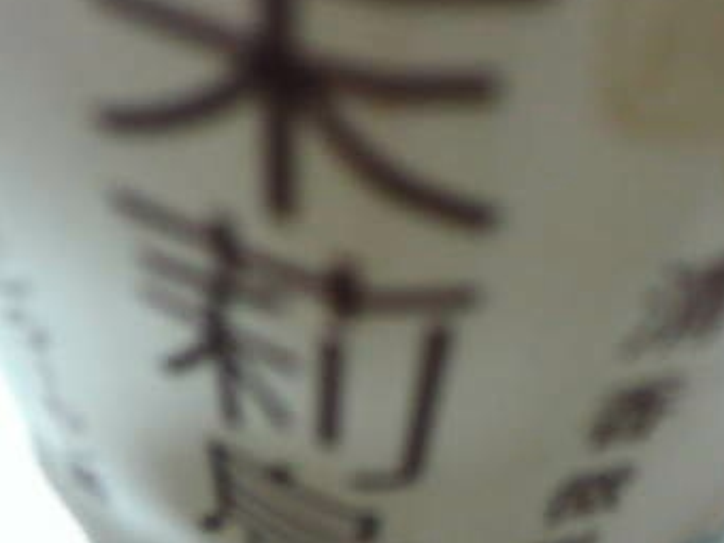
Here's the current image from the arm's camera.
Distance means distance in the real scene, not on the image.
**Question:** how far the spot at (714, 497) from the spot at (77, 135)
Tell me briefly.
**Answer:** Looks like 0.064 m.

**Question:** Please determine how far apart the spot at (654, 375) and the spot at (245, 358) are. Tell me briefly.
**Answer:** Around 0.020 m.

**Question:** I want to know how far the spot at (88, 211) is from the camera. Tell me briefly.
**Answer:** Roughly 0.039 m.

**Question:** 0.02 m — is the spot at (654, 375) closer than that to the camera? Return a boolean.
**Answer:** false

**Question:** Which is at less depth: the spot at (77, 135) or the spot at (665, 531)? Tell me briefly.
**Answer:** The spot at (77, 135), I think.

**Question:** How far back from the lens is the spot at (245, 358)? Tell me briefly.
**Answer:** Close to 0.039 m.

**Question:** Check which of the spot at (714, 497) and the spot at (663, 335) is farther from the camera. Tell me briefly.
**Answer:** the spot at (714, 497)

